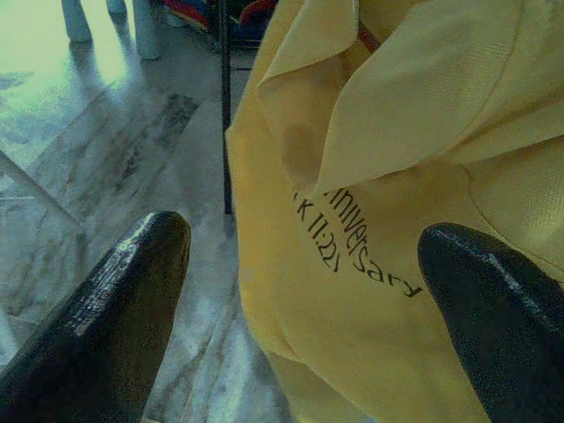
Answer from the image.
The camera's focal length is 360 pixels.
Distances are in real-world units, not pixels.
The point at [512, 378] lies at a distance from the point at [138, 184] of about 36 inches.
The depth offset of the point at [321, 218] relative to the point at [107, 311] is 7 inches.
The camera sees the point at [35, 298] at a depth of 28 inches.
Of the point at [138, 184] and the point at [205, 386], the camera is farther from the point at [138, 184].
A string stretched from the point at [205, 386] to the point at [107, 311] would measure 27 inches.
